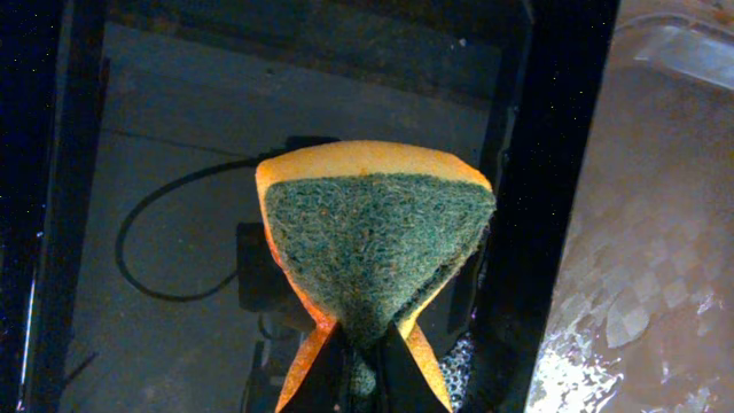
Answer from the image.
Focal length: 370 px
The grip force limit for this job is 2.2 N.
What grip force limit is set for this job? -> The grip force limit is set to 2.2 N.
Under 10 centimeters from the camera, the spot at pixel [103, 220]? -> No
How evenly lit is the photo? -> It is unevenly lit, with large dark areas and a bright glare at the lower right.
Estimate the camera's range to the sponge located at [373, 230]. In cm, please. -> 8.5 centimeters.
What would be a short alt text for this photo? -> Gripper pinching a two-tone scrub sponge
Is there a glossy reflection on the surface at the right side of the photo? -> Yes, there is.
From where the camera sits, does the spot at pixel [342, 287] lie nearer than the spot at pixel [633, 263]? -> Yes
